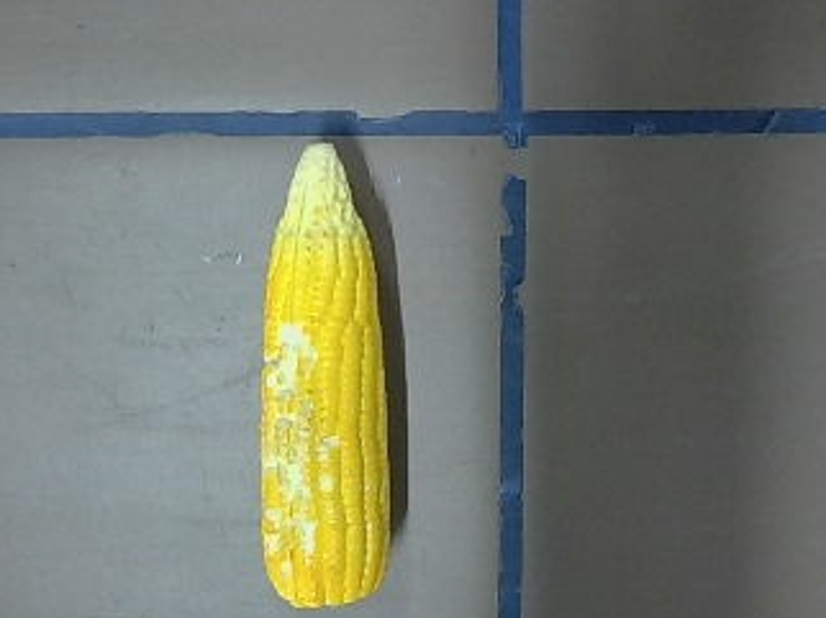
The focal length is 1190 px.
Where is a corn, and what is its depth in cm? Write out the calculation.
Position in the image: (321, 332)
Endpoints: (325, 144), (325, 606)
Apparent size = 606 - 144 = 462 px
Physical size ≈ 18.2 cm
Distance = focal length × physical size / apparent size = 1190 × 18.2 / 462 = 46.9 cm
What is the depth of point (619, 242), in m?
0.49
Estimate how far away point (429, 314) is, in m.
0.49
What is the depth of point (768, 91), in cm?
47.3
